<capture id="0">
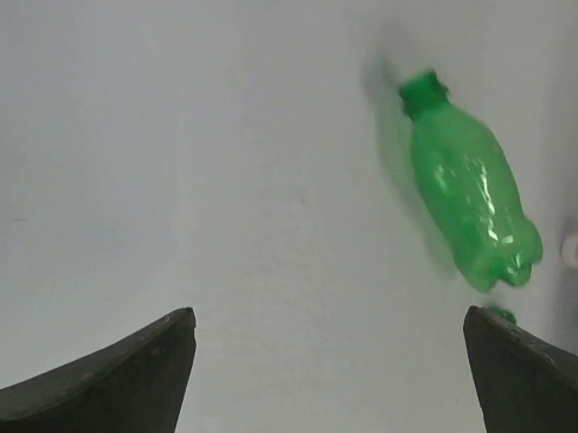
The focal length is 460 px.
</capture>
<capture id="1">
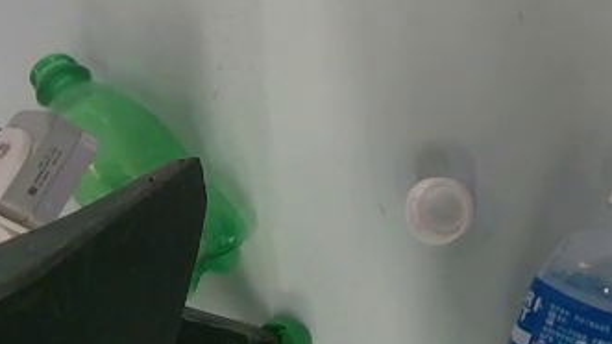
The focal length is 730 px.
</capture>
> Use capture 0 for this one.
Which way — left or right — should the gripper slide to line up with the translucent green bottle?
right
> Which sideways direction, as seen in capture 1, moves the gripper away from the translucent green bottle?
right
